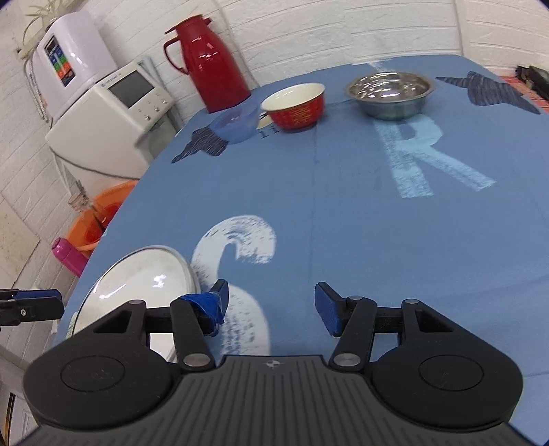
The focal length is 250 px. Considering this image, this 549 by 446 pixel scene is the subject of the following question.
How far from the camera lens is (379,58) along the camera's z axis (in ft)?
1.912

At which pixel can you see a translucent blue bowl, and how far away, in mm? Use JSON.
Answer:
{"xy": [237, 124], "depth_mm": 418}

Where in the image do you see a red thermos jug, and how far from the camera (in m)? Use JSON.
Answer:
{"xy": [209, 61], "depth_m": 0.574}

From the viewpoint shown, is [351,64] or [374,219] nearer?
[374,219]

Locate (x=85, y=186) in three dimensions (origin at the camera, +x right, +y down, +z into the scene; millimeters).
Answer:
(-735, -140, 793)

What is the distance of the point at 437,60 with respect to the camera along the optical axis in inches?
18.69

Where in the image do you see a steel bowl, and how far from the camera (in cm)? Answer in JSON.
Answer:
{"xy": [391, 92], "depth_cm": 35.2}

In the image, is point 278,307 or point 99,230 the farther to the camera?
point 99,230

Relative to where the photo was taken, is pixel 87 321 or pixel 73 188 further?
pixel 73 188

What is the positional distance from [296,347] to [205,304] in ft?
0.353

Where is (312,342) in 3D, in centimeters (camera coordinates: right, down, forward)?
(2.9, 9.0, 17.7)

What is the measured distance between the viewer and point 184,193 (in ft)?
1.319

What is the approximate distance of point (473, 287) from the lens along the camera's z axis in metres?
0.150

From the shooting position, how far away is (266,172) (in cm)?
35.1

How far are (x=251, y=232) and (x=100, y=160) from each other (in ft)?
2.382

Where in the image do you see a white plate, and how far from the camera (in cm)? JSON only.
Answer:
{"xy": [137, 281], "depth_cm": 26.0}

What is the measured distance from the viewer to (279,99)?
0.423m

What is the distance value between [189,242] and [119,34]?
2.730ft

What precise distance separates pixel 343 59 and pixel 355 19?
0.135 meters

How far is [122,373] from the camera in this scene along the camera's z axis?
0.043m

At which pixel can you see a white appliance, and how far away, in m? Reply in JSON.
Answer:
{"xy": [113, 109], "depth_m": 0.556}

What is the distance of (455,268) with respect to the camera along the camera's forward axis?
16.7 centimetres
